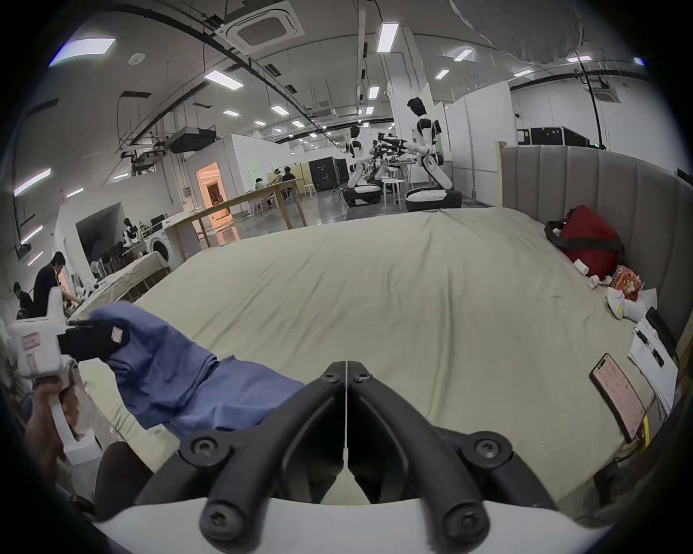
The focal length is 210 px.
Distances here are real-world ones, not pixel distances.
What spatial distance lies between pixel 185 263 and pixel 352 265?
121.3 centimetres

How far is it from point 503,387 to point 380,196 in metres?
3.877

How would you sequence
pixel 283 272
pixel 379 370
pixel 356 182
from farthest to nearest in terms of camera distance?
1. pixel 356 182
2. pixel 283 272
3. pixel 379 370

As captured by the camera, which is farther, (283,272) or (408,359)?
(283,272)

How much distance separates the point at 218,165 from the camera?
5.666m

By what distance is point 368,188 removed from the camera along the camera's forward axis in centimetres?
354.2

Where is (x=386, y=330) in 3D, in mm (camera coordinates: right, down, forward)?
(67, 90, 334)

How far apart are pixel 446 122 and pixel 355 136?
1.782 m

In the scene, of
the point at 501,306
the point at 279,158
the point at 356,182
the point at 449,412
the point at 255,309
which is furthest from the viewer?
the point at 279,158

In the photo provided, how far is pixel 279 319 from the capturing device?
1.338ft

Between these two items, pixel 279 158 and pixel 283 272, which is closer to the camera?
pixel 283 272

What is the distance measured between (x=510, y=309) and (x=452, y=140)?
3971 mm

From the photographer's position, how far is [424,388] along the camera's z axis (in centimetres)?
22.8

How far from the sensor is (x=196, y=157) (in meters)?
5.442

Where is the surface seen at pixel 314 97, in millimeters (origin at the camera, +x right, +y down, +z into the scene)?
(-1299, -7208, 6089)

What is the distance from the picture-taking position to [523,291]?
1.080 ft

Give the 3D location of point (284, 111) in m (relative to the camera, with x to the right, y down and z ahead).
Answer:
(-2.218, -5.949, 5.542)

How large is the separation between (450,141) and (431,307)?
4094mm

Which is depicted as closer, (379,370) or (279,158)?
(379,370)

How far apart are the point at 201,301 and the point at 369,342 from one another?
1.829 ft

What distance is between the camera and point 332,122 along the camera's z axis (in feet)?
22.054

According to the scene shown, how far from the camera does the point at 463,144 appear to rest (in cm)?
256.4

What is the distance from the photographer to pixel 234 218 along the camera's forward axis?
259.08 inches
